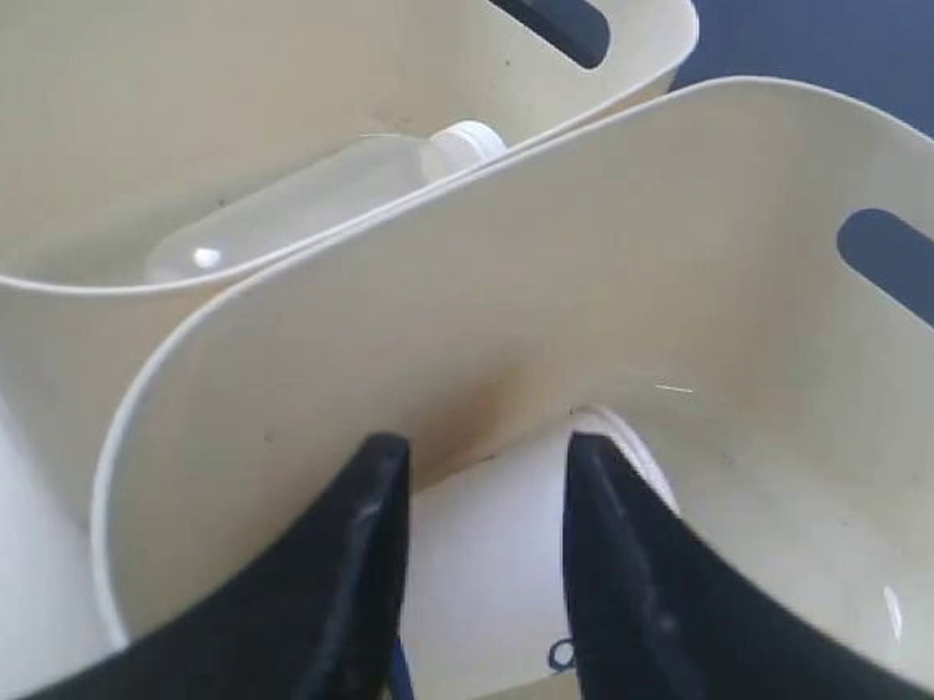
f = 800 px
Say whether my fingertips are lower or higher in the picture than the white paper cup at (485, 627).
higher
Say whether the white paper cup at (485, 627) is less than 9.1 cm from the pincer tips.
nope
